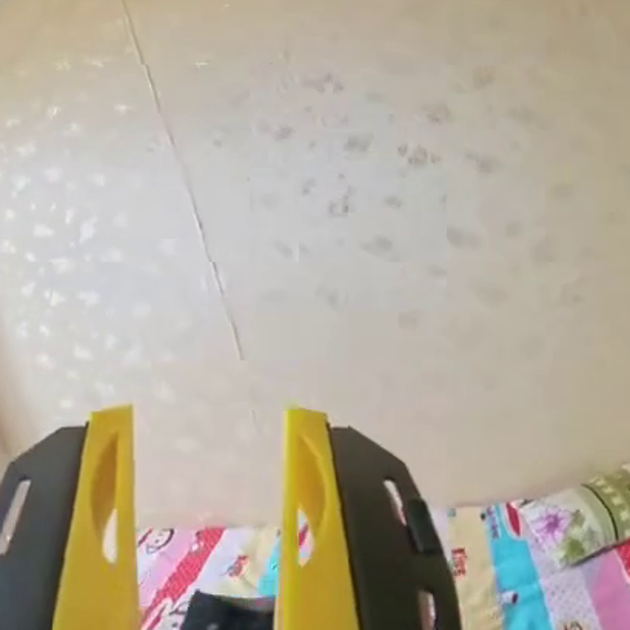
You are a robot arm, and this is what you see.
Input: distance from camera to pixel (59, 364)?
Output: Roughly 1574 millimeters from the viewpoint.
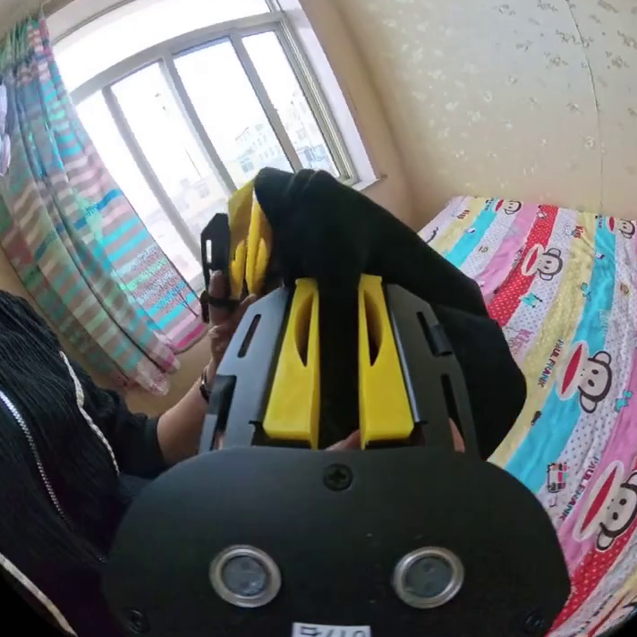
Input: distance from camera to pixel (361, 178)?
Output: Roughly 1690 millimeters from the viewpoint.
